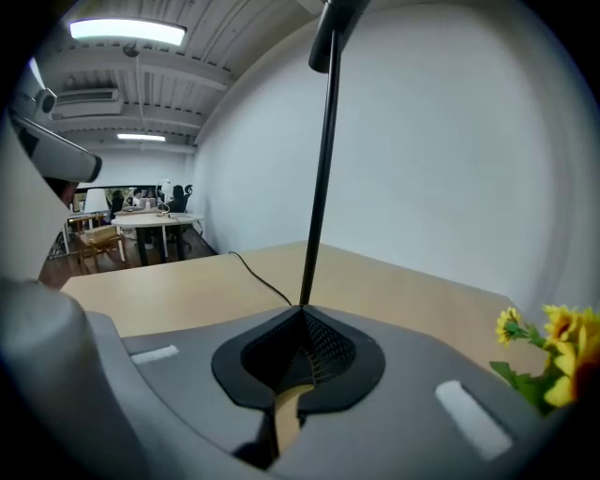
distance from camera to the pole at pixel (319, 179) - 113 mm
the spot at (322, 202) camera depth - 118 mm
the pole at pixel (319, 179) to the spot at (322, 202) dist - 19 mm
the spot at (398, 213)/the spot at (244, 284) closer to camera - the spot at (244, 284)
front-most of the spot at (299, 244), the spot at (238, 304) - the spot at (238, 304)
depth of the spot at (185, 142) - 2527 mm
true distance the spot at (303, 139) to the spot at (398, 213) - 674 mm
